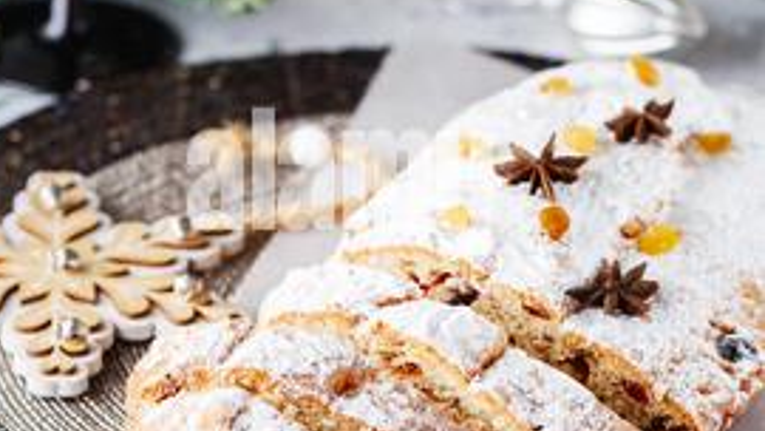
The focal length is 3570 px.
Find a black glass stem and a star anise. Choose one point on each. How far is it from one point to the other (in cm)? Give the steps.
Black glass stem: at (69, 15), depth ≈ 133.0 cm
Star anise: at (539, 168), depth ≈ 109.3 cm
Offset in the image plane ≈ 17.3 cm
Depth offset = 133.0 - 109.3 = 23.7 cm
Straight-line distance = sqrt(offset in the image plane^2 + depth offset^2) = sqrt(17.3^2 + 23.7^2) = 29.3 cm
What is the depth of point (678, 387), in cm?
103.5
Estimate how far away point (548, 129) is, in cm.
112.5
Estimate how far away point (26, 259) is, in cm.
115.1
